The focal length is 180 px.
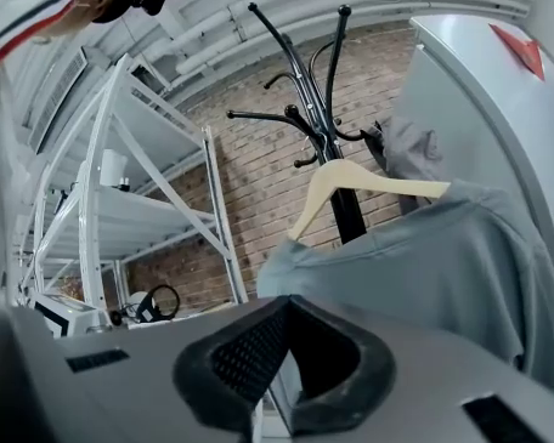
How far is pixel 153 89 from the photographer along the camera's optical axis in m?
1.166

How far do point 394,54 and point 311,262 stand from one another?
4.696 ft

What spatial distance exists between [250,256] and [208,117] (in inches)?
39.25

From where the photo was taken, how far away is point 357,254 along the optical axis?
0.255 meters

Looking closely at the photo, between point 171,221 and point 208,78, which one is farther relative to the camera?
point 208,78

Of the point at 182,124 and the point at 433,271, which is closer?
the point at 433,271

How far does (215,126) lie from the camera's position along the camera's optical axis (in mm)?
1100

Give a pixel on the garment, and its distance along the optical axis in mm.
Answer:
(431,266), 195 mm

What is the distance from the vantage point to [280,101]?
38.40 inches

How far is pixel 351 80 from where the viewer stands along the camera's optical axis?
2.780ft

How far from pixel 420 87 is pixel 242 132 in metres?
0.940

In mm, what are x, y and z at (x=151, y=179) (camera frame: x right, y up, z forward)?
(-845, 270, 1084)

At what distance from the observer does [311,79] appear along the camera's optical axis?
36.1 cm

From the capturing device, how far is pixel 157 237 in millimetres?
923

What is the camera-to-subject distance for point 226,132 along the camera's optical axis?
1064mm

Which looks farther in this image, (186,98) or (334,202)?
(186,98)

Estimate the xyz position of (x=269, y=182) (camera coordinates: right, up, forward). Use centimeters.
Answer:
(-4.2, 20.2, 93.6)

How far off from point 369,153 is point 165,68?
1.535 m
